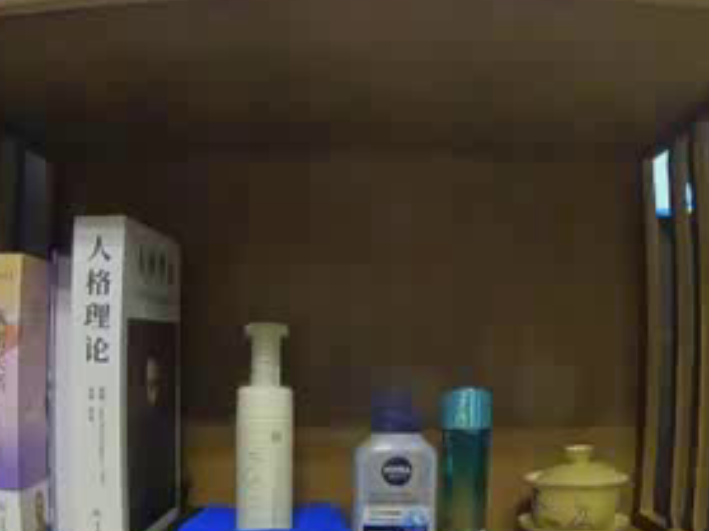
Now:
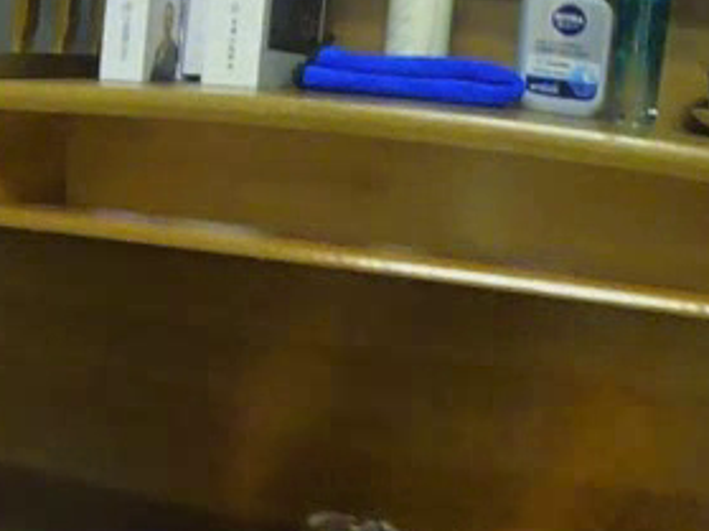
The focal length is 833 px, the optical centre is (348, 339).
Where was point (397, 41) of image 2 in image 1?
[246, 507]
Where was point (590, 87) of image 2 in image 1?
[422, 527]
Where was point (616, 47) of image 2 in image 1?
[442, 481]
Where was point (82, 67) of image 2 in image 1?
out of view
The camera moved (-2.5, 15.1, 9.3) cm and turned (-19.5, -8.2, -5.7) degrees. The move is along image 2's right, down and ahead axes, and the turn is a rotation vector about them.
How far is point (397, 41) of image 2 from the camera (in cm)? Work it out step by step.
Match in image 1: (246, 507)
Lens distortion: too large to triangulate
Estimated depth: about 54.3 cm
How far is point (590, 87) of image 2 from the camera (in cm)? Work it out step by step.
Match in image 1: (422, 527)
Lens distortion: too large to triangulate
Estimated depth: about 51.9 cm
